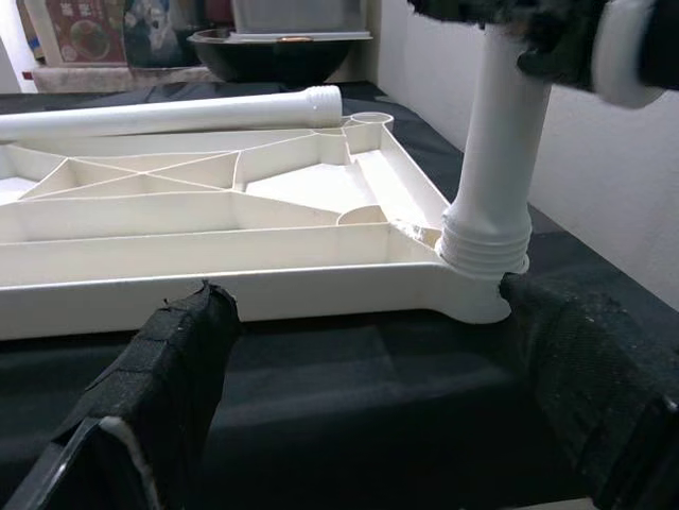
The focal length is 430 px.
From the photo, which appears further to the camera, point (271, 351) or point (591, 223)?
point (591, 223)

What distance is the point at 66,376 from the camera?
0.22 metres

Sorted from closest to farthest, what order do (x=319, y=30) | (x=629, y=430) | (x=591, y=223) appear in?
1. (x=629, y=430)
2. (x=591, y=223)
3. (x=319, y=30)

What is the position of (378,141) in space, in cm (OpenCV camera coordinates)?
(3.7, -12.9, 48.4)

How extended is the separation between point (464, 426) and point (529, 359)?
0.419 ft

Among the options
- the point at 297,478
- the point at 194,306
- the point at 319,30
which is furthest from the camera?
the point at 319,30

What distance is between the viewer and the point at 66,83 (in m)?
1.07

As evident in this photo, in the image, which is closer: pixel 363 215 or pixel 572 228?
pixel 363 215

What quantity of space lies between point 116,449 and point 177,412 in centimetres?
1.3

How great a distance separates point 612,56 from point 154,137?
441mm

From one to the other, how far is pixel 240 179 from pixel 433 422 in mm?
284

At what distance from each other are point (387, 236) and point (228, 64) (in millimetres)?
751

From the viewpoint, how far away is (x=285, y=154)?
1.424ft

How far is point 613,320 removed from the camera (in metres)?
0.07

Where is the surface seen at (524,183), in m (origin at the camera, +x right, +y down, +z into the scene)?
(0.092, -0.038, 0.221)

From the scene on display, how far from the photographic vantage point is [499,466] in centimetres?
21.7

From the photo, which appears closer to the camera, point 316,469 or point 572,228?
point 316,469

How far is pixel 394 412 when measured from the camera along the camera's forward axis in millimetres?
203

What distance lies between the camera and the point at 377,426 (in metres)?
0.20

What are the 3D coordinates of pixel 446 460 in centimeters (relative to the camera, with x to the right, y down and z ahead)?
(4.8, 9.8, 20.8)

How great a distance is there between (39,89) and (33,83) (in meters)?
0.03

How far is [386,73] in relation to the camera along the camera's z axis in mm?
818

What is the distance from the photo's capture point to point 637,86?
0.457 feet
